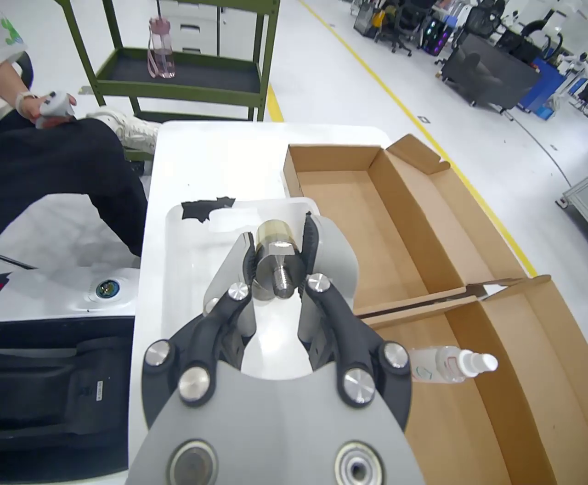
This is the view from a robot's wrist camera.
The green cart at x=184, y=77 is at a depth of 93.1 cm.
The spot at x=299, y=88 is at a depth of 190.2 cm.
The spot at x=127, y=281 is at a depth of 52.1 cm.
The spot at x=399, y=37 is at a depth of 328.0 cm.
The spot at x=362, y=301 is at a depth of 34.0 cm.
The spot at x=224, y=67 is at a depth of 103.0 cm.
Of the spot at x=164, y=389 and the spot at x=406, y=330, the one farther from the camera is the spot at x=406, y=330.
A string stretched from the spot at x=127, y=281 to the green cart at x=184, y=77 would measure 89.2 cm.
